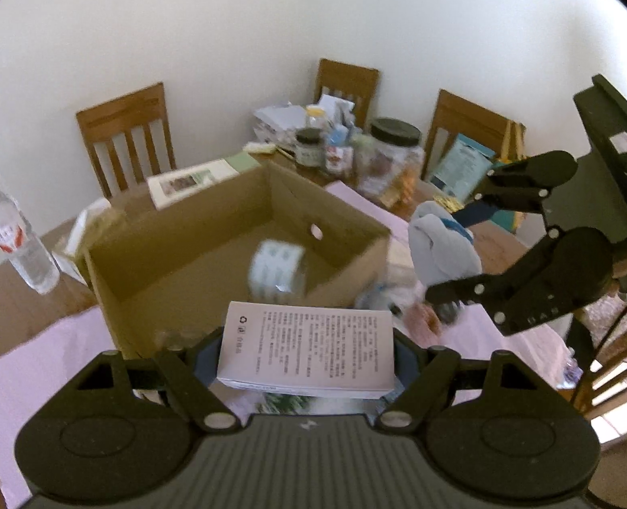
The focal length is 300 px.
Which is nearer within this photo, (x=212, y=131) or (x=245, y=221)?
(x=245, y=221)

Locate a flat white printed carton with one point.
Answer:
(307, 345)

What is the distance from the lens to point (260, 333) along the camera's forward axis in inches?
4.88

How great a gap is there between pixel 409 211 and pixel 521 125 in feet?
2.15

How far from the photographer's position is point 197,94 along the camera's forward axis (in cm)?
111.8

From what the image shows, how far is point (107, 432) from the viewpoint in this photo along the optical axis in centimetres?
4.4

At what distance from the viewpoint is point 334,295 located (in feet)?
0.95

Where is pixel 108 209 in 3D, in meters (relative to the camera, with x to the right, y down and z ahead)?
(-0.345, -0.078, 0.416)

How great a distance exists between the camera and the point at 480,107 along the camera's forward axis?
873 millimetres

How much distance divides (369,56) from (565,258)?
1388 millimetres

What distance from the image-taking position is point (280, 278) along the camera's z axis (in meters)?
0.30

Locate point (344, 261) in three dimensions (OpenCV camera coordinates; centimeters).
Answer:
(4.2, 0.9, 40.2)

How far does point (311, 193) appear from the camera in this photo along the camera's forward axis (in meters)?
0.39

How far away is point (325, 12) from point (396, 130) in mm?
1265

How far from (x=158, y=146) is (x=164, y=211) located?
99.4cm

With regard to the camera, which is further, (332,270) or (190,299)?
(332,270)

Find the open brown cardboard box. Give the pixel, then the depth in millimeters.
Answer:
(122, 252), 318 millimeters

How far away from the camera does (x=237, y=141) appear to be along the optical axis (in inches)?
54.89

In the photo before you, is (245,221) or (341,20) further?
(341,20)
